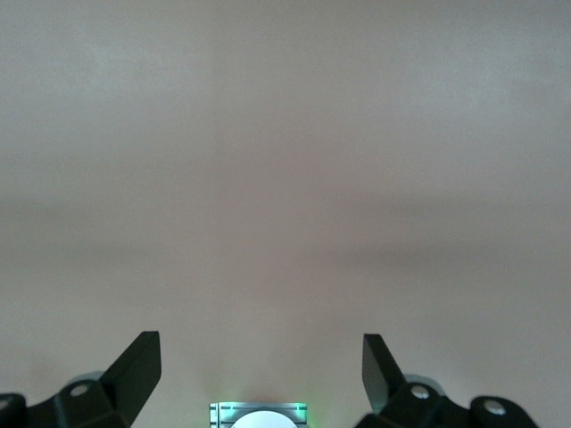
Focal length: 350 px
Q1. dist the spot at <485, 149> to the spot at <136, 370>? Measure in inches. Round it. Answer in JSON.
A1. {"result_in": 24}

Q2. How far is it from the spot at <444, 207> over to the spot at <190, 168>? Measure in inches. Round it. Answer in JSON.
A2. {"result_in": 17}

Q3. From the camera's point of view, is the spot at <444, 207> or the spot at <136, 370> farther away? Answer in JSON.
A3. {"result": "spot at <444, 207>"}

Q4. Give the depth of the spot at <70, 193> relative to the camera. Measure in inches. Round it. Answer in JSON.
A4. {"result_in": 22}

